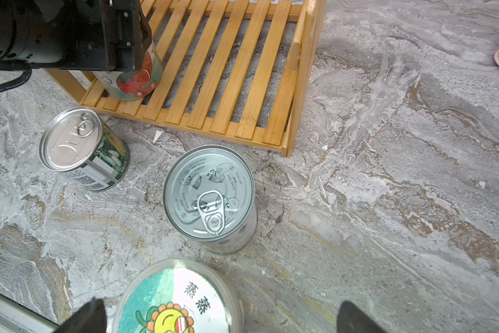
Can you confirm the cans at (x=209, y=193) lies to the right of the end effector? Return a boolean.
False
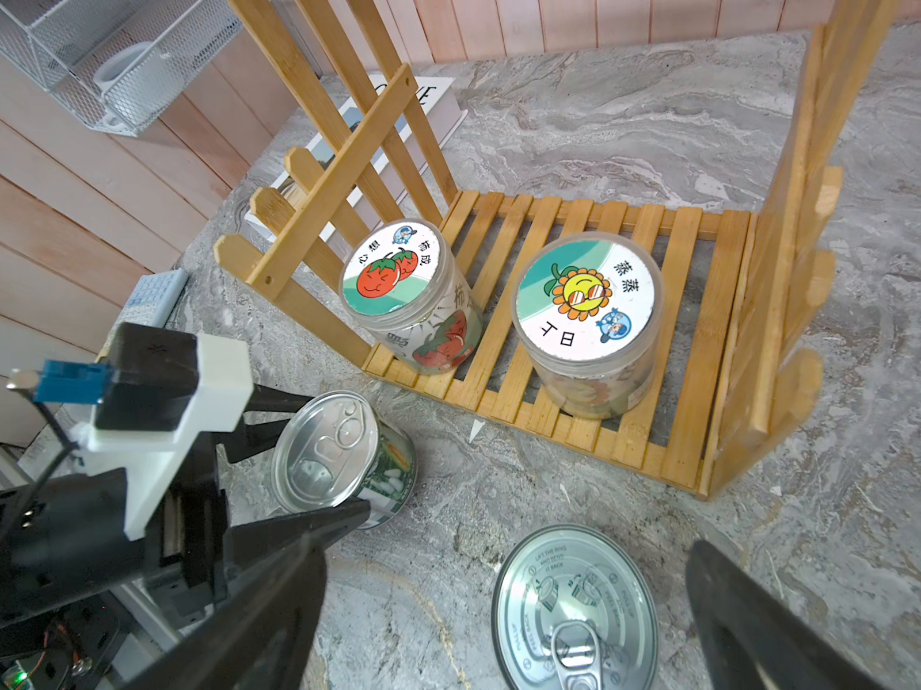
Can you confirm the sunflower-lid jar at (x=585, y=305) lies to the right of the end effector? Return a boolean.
True
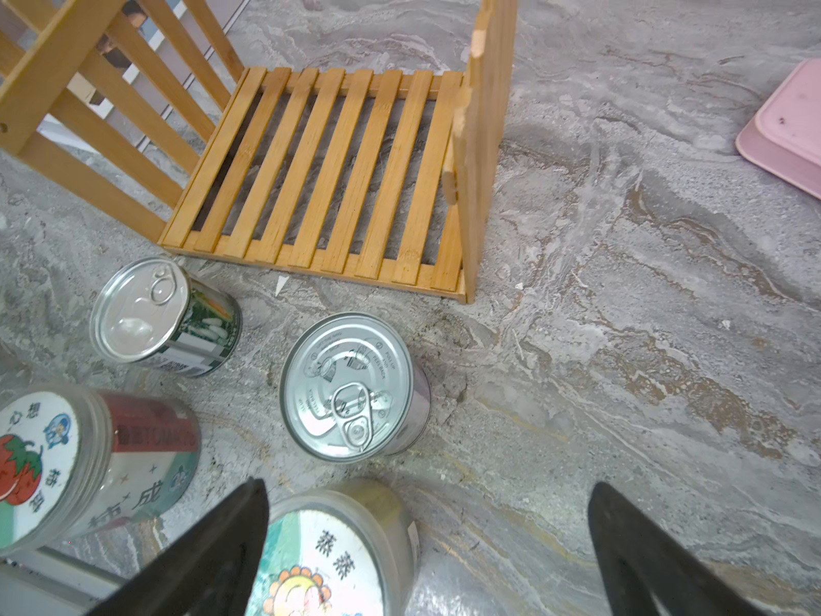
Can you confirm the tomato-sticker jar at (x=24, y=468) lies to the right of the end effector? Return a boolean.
False
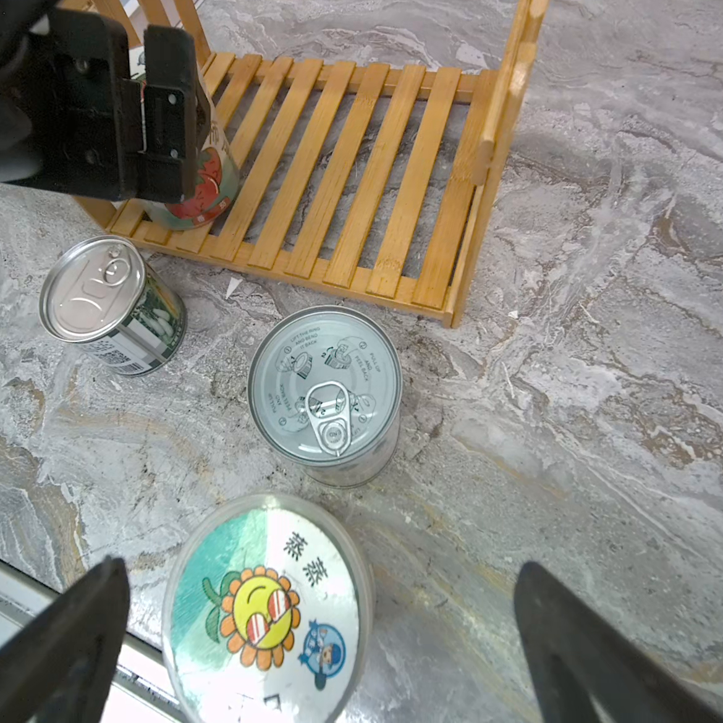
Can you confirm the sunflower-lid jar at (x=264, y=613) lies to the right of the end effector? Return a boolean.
False
